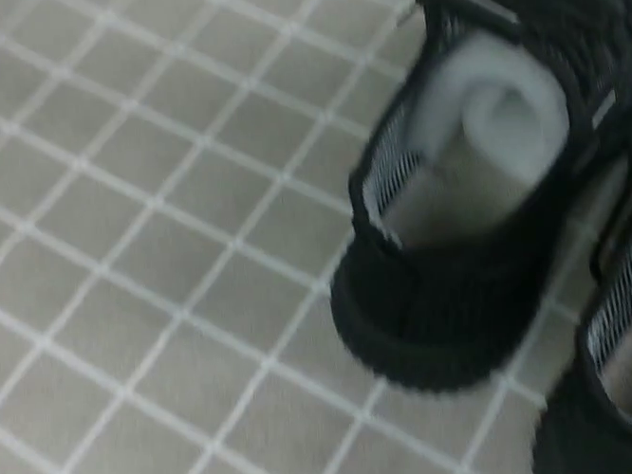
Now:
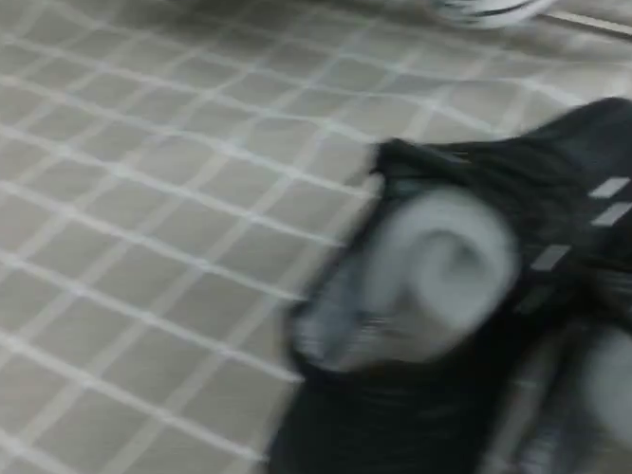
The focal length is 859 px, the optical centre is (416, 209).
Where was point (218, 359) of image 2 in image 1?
[277, 187]
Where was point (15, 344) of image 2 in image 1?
[77, 163]
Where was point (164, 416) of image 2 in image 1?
[233, 244]
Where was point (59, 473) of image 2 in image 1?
[142, 294]
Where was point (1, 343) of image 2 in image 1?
[63, 162]
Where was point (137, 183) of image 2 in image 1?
out of view
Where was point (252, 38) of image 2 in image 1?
out of view
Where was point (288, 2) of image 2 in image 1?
out of view
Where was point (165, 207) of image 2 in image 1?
[204, 14]
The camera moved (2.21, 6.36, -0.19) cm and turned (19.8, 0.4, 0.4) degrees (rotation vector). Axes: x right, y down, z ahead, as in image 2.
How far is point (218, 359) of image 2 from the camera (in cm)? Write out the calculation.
Match in image 1: (277, 187)
Lens distortion: small
Corrected for the turn = (277, 187) rotated by (-19.8, -0.4, -0.4) degrees = (264, 495)
Disparity in y = 495 - 359 = 136 px
Pixels from centre = 495 - 209 = 286 px
Depth = (focal length * move down - pixels from centre * move ahead) / disparity = (859 * 6.36 - 286 * (-0.19)) / 136 = (5463.24 - (-54.34)) / 136 = 5517.58 / 136 = 40.6 cm
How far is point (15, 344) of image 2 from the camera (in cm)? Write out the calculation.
Match in image 1: (77, 163)
Lens distortion: small
Corrected for the turn = (77, 163) rotated by (-19.8, -0.4, -0.4) degrees = (56, 470)
Disparity in y = 470 - 344 = 126 px
Pixels from centre = 470 - 209 = 261 px
Depth = (focal length * move down - pixels from centre * move ahead) / disparity = (859 * 6.36 - 261 * (-0.19)) / 126 = (5463.24 - (-49.59)) / 126 = 5512.83 / 126 = 43.8 cm
